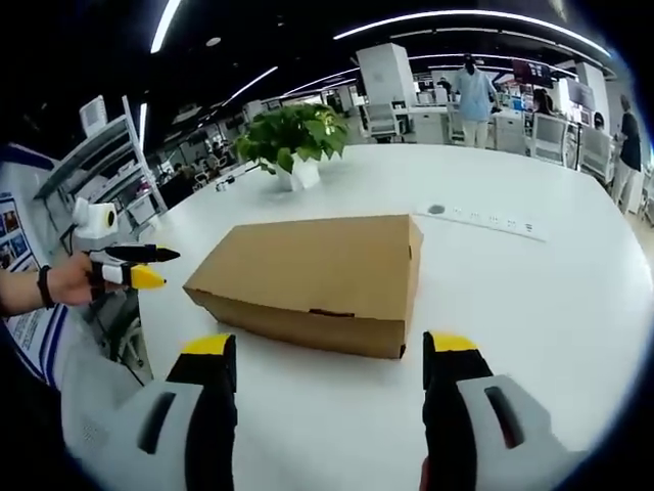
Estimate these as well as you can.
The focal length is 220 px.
Input: How far off is pixel [402, 398] from whoever took this picture in inches?
Output: 6.5 inches.
Input: So how far away from us is pixel [279, 317] in this picture in inches?
Output: 7.9 inches.
Input: Quick one: depth of pixel [335, 198] in inches?
Output: 22.5 inches.
Input: Estimate the camera's range to pixel [260, 383]. (in inches)
Output: 8.4 inches.
Input: distance camera pixel [338, 83]
(in inches)
Output: 196.1 inches.
